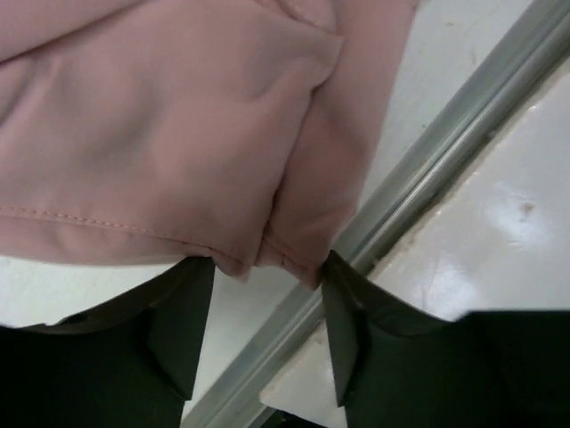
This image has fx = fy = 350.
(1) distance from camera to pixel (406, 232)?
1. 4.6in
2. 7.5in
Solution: 2
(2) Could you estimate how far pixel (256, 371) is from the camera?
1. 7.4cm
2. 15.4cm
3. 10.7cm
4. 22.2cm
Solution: 4
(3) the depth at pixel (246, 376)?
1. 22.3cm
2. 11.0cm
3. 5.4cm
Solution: 1
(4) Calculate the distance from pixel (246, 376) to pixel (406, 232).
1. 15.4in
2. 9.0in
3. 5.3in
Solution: 3
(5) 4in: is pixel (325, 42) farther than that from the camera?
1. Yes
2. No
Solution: 1
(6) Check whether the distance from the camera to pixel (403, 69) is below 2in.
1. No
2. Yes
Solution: 1
